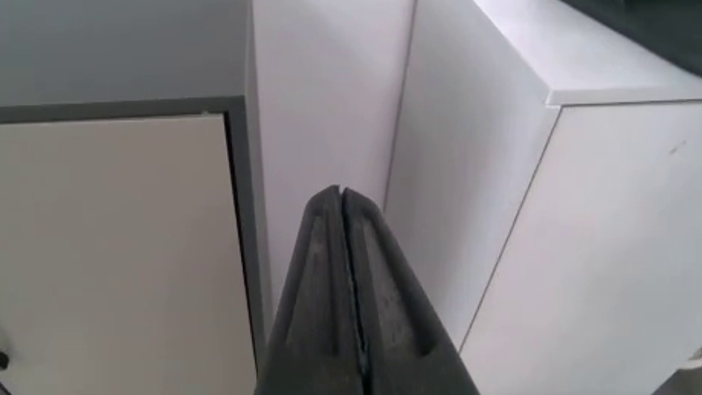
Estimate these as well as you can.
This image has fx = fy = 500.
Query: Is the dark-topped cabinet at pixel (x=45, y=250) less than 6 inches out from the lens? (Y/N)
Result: N
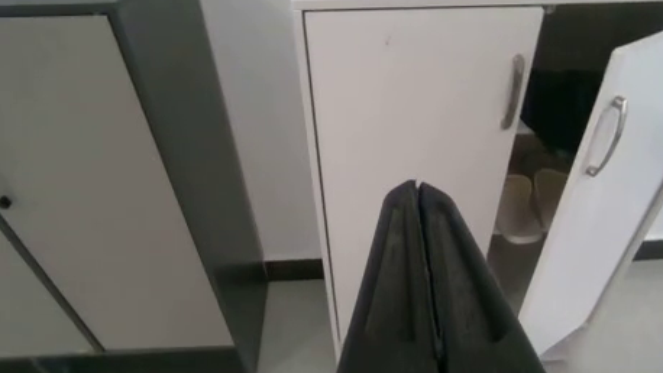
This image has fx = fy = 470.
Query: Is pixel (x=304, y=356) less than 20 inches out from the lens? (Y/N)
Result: N
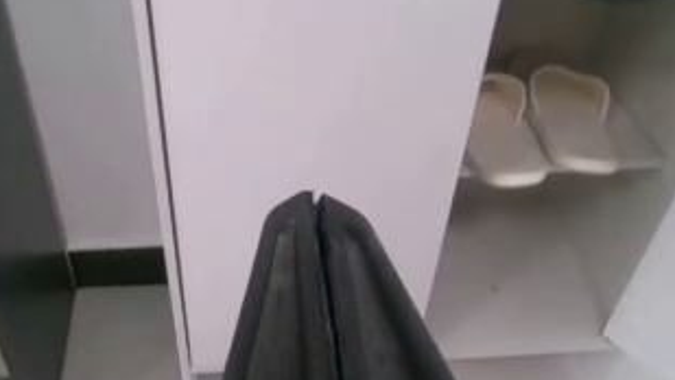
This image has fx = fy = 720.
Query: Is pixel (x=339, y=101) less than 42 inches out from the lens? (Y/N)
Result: Y
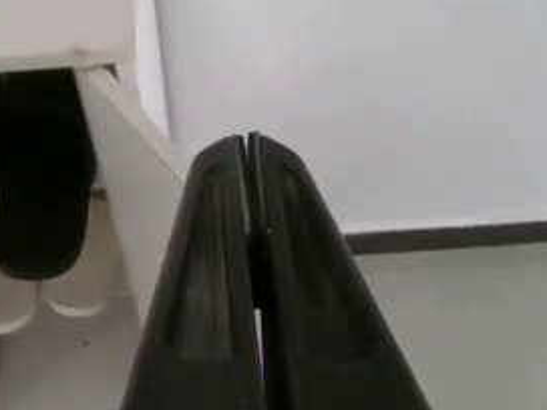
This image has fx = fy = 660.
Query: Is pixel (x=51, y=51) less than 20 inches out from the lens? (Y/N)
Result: Y
